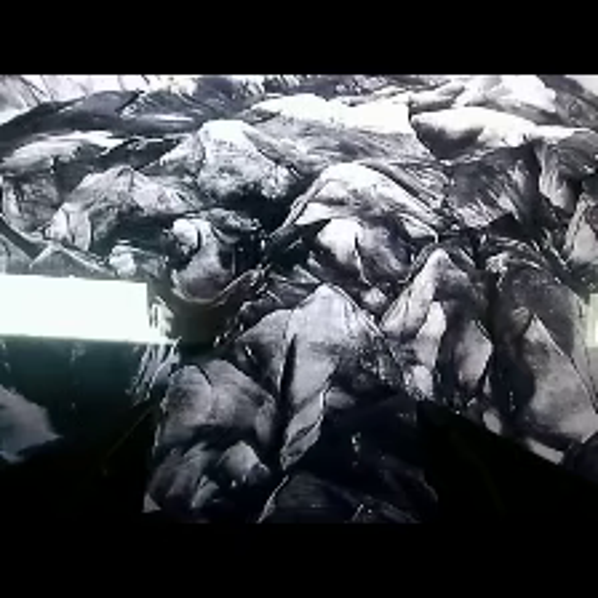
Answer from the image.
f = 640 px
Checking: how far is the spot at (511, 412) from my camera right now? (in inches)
13.6 inches.

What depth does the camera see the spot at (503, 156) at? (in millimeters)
331 millimeters.

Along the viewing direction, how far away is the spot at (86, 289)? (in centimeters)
31.9 centimeters.

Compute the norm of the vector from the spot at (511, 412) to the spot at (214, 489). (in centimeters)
16.4 centimeters.

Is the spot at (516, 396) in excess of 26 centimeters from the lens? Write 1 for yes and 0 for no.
1

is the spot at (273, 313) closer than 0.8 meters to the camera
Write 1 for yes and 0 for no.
1

